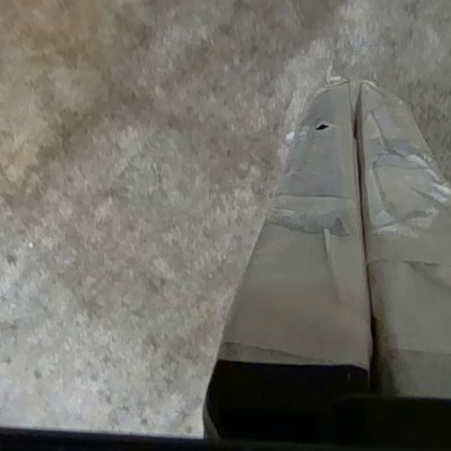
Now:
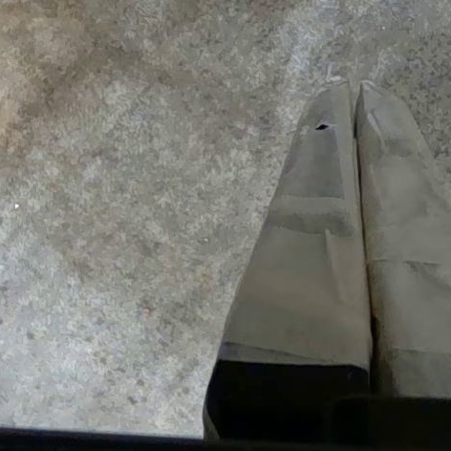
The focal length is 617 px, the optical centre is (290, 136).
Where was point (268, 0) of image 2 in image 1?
[269, 51]
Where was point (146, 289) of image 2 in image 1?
[152, 326]
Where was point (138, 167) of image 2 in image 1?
[147, 206]
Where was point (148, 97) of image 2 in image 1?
[158, 141]
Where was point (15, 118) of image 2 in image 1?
[33, 160]
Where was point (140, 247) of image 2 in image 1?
[147, 284]
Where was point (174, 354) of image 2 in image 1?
[178, 391]
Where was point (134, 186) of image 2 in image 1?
[143, 225]
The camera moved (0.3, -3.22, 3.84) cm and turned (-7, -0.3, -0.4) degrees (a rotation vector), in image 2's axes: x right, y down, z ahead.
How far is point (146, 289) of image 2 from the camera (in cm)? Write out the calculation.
Same point in image 1: (152, 326)
Lens distortion: small
Without the rotation = (152, 326) rotated by (7, 0.3, 0.4) degrees = (158, 245)
Shift in y = 245 - 289 = -44 px
Pixels from centre = 245 - 136 = 109 px
Depth = (focal length * move down - pixels from centre * move ahead) / shift = (617 * (-3.22) - 109 * 3.84) / (-44) = (-1986.74 - 418.56) / (-44) = -2405.3 / (-44) = 54.7 cm
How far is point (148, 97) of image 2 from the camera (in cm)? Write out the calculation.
Same point in image 1: (158, 141)
Lens distortion: small
Without the rotation = (158, 141) rotated by (7, 0.3, 0.4) degrees = (161, 64)
Shift in y = 64 - 97 = -33 px
Pixels from centre = 64 - 136 = -72 px
Depth = (focal length * move down - pixels from centre * move ahead) / shift = (617 * (-3.22) - (-72) * 3.84) / (-33) = (-1986.74 - (-276.48)) / (-33) = -1710.26 / (-33) = 51.8 cm
